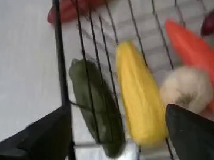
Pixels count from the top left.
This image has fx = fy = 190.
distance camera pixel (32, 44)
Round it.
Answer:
34 cm.
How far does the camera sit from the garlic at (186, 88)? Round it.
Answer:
17 cm.
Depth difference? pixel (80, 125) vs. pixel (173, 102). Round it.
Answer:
7 cm.
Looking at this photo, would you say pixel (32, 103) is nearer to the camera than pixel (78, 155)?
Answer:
No.
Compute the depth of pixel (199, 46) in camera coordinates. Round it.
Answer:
20 cm.
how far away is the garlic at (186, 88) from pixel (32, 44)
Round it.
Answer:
28 cm.
